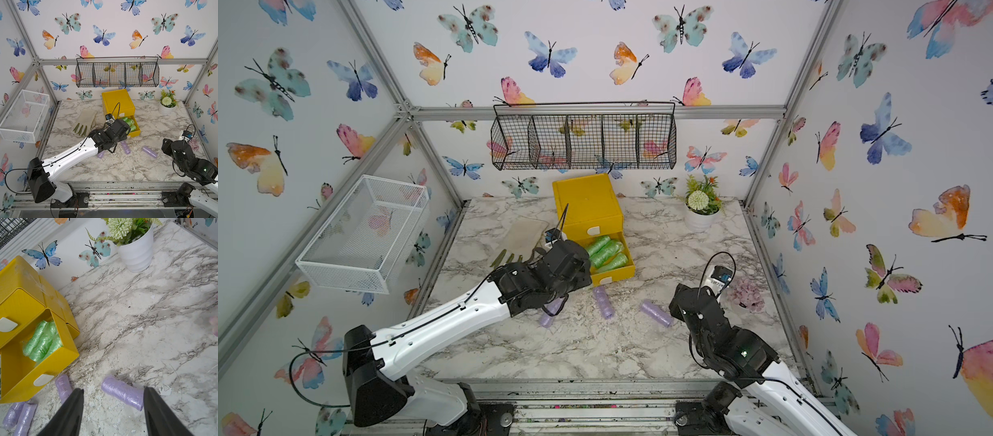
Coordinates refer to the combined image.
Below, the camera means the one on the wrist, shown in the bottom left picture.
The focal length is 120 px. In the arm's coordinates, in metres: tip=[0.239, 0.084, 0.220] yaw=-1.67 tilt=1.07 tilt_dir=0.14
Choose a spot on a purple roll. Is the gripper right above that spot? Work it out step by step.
Purple roll: at (123, 394)
Going straight down, the gripper lands at: (151, 403)
Gap right in the image ~ -0.051 m
Gap up in the image ~ 0.016 m
Image right, in the arm's axes = (cos(yaw), sin(yaw)) = (cos(-1.67), sin(-1.67)) = (-0.099, -0.995)
Image up, in the arm's axes = (-sin(yaw), cos(yaw)) = (0.995, -0.099)
Move = gap right * image right + gap up * image up = -0.051 * (-0.099, -0.995) + 0.016 * (0.995, -0.099) = (0.021, 0.049) m
New position = tip + move = (0.239, 0.084) + (0.021, 0.049) = (0.260, 0.133) m
Length of the move = sqrt(0.021**2 + 0.049**2) = 0.053 m
Lined up (within 0.02 m)? 0.053 >= 0.02, so no
